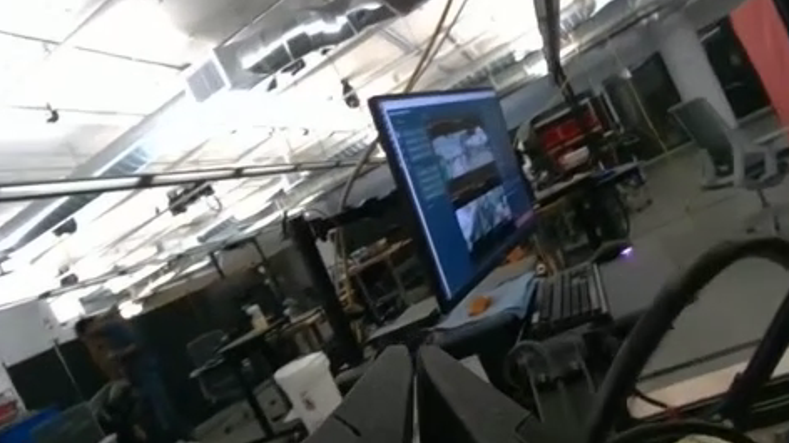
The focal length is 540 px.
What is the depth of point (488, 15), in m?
4.916
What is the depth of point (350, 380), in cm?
131.1
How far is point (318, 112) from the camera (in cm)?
508.7
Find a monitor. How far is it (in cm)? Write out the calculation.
Pixel: (443, 129)
Opposite edges: (430, 92), (492, 268)
Apparent span = √((492 − 430)² + (268 − 92)²) = 187 px
Physical span ≈ 41.8 cm
Distance = focal length × physical span / apparent span = 540 × 41.8 / 187 = 120.7 cm
